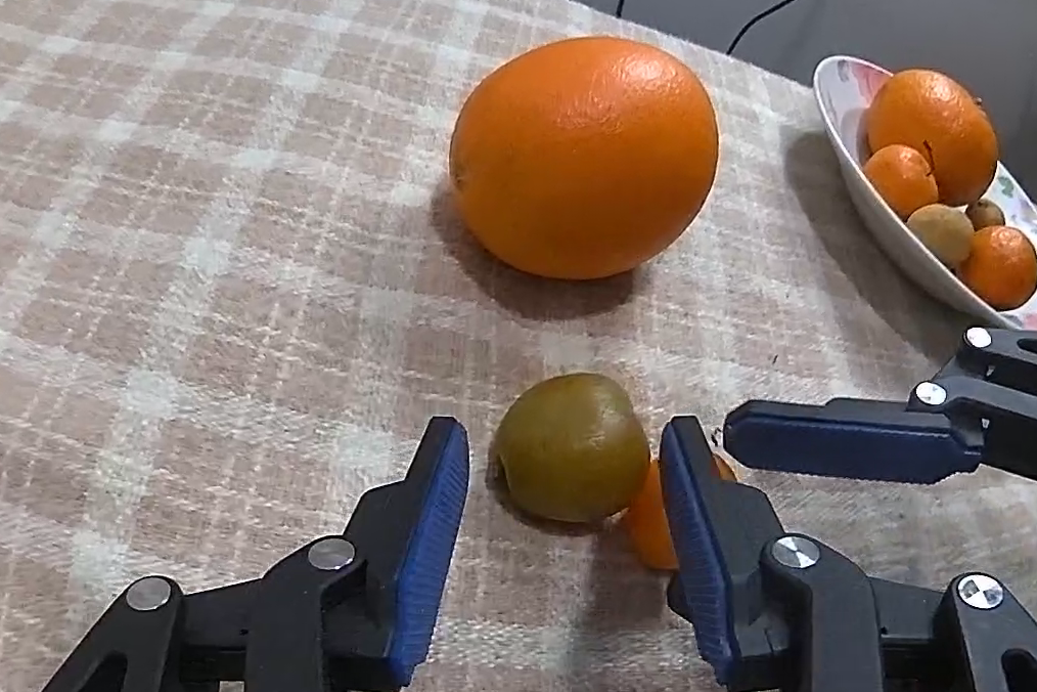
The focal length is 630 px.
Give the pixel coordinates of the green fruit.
column 571, row 446
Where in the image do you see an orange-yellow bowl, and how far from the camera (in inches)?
No orange-yellow bowl visible.
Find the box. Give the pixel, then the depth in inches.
Box not visible.
